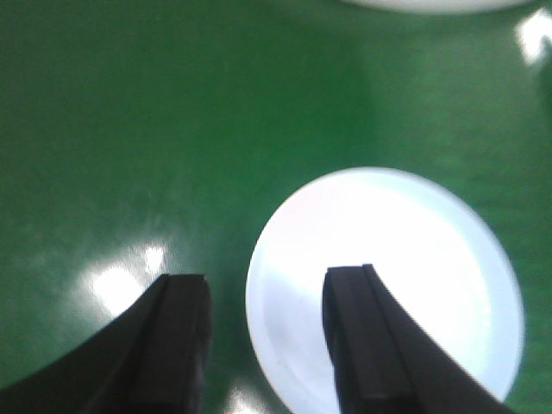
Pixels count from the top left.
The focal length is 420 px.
The point at (x=36, y=235) has a depth from the camera of 11.6 inches.
In camera coordinates, the point at (x=233, y=220) has a depth of 12.4 inches.
The segment joining the point at (x=435, y=263) and the point at (x=516, y=161) has a length of 4.8 inches.
The depth of the point at (x=435, y=263) is 12.5 inches.
The depth at the point at (x=422, y=289) is 12.2 inches.
The depth at the point at (x=516, y=161) is 14.1 inches.
